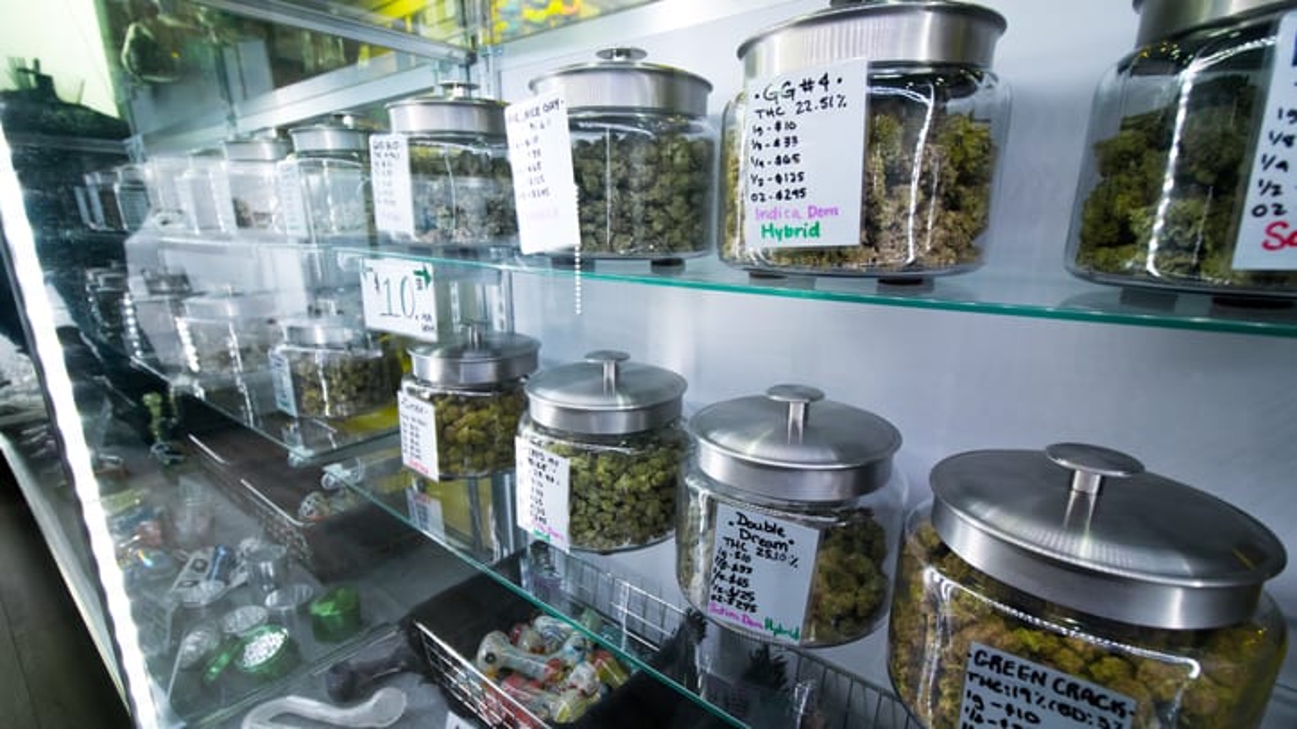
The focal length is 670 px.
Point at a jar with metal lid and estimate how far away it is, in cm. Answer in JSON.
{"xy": [790, 516], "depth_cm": 43.2}
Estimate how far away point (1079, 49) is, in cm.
43.2
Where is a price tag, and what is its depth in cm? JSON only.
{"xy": [805, 158], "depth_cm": 38.5}
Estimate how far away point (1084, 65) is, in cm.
43.1
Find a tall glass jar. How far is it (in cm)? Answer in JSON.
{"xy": [638, 156], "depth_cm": 49.4}
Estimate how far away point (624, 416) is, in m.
0.538
